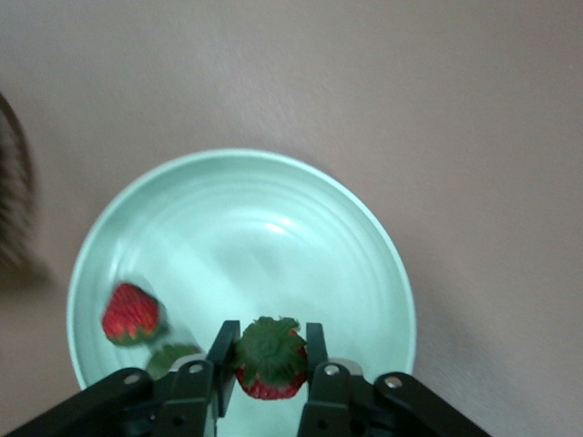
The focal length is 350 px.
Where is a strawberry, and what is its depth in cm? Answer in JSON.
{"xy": [271, 362], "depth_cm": 12.9}
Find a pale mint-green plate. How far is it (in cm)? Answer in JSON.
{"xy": [264, 218], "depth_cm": 21.6}
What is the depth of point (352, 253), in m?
0.209
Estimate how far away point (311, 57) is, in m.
0.218
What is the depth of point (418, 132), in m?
0.214
